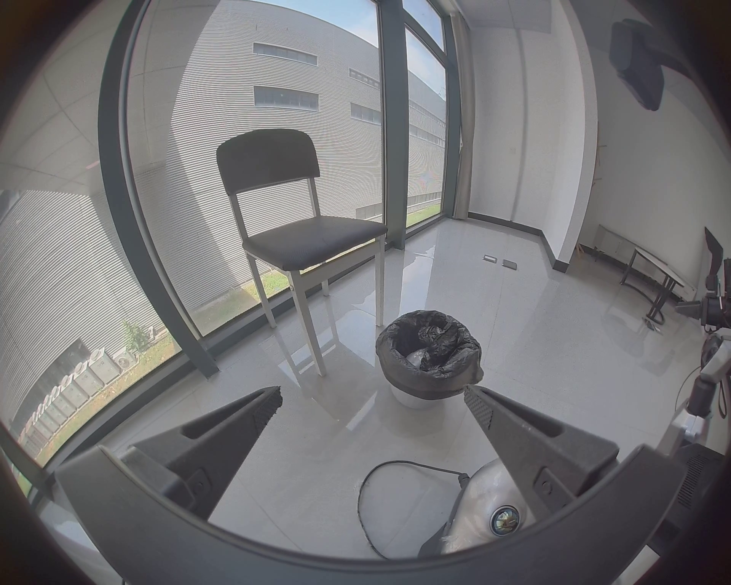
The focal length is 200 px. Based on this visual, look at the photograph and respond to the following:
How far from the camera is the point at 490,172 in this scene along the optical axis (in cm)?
211.0

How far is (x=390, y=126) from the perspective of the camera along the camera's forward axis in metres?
1.095

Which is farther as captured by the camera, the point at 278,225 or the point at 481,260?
the point at 481,260

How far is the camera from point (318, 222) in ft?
2.216

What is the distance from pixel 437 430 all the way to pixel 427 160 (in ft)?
7.475

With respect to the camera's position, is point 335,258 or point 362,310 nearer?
point 335,258

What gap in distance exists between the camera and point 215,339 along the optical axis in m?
0.707

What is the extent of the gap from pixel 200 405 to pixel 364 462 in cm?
60.0

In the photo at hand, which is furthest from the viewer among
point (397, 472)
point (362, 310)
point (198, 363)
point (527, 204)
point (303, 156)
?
point (527, 204)

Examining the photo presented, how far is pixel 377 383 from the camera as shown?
0.634 m

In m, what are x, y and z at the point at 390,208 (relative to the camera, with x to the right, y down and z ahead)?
(0.190, -0.658, 1.433)

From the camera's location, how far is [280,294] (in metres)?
0.968

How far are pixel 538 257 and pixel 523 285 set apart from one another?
29.83 inches

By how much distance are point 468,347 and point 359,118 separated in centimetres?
136.7

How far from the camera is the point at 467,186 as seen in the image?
7.180 ft

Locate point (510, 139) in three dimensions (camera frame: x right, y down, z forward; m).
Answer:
(1.853, -1.960, 1.726)

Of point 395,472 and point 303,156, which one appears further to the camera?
point 303,156

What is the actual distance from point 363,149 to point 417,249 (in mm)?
866

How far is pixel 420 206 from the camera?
1984 mm

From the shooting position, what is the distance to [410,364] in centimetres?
42.7

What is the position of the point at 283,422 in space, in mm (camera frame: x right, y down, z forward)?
(-253, 397, 516)

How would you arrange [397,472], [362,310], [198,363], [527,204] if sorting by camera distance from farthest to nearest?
[527,204], [362,310], [198,363], [397,472]

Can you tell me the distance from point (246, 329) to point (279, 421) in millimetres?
448
